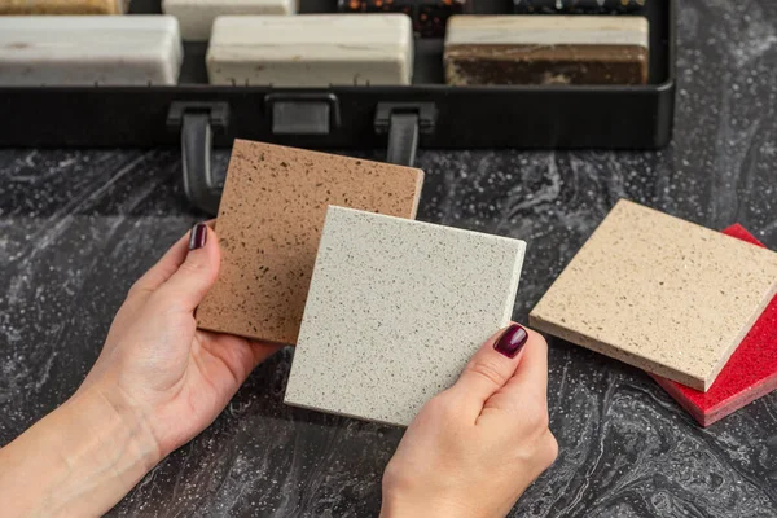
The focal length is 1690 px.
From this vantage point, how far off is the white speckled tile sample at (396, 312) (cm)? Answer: about 82.8 centimetres
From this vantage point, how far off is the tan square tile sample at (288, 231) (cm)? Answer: about 87.9 centimetres
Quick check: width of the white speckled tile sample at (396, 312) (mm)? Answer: about 103 millimetres
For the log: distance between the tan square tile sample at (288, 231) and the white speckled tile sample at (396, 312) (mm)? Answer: about 86 millimetres
